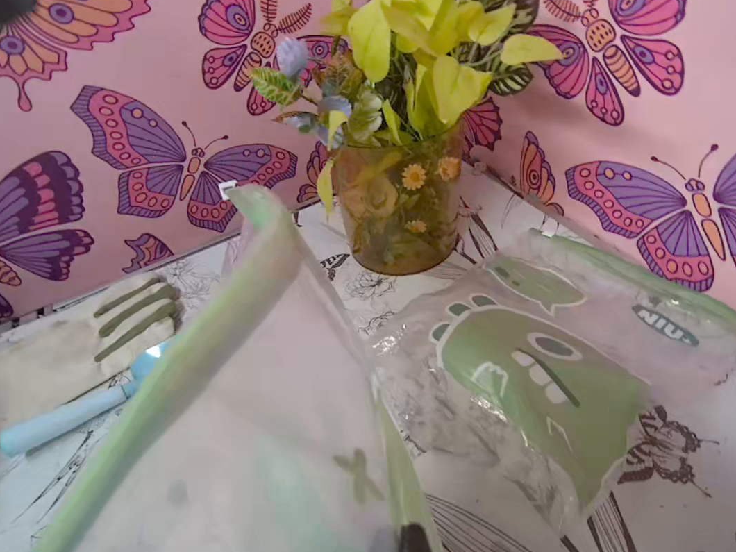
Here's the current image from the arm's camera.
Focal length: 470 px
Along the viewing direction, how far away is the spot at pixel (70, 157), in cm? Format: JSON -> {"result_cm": 62.6}
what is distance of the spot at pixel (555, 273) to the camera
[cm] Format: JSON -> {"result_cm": 52.1}
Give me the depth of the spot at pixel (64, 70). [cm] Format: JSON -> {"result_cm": 58.0}
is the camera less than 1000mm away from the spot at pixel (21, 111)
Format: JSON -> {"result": true}
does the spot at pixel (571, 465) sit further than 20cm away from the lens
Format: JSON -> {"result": true}
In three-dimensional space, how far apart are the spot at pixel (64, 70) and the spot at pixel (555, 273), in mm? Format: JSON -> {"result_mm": 614}
